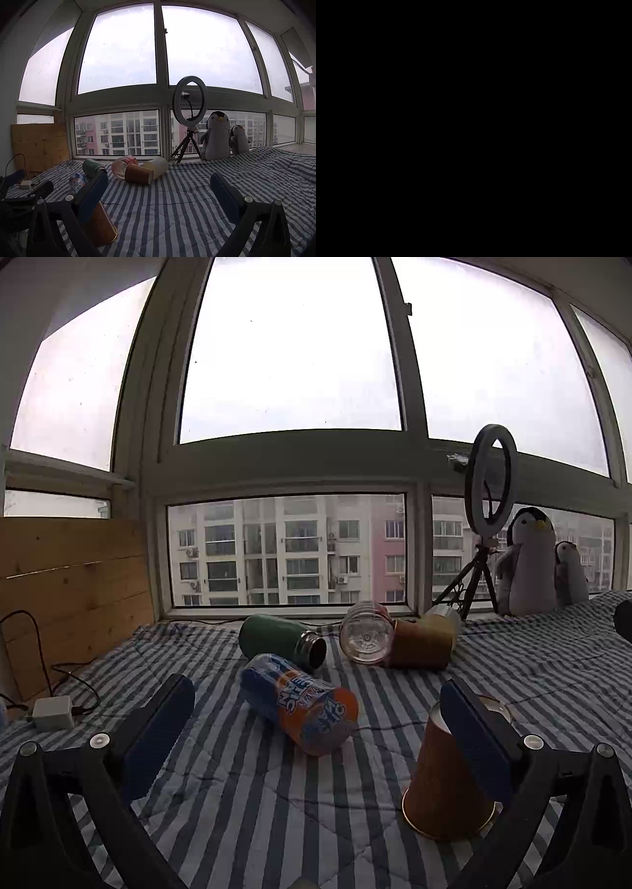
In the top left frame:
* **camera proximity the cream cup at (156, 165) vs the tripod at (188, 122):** cream cup
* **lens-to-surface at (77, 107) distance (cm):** 69.4
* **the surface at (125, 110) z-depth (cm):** 72.0
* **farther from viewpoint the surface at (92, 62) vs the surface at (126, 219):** surface at (92, 62)
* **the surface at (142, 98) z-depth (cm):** 68.8
